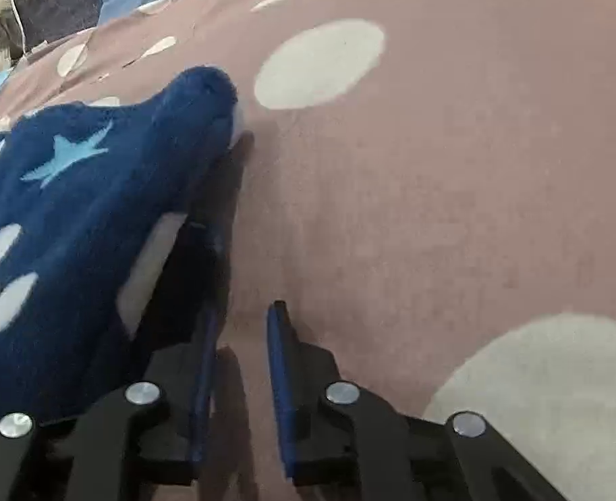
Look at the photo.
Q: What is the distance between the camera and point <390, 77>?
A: 15.4 cm.
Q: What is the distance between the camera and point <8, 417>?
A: 6.0 cm.
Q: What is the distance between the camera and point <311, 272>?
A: 12.2 cm.
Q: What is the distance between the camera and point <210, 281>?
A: 13.3 cm.
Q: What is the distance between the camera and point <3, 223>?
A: 15.7 cm.
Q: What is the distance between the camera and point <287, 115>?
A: 17.1 cm.
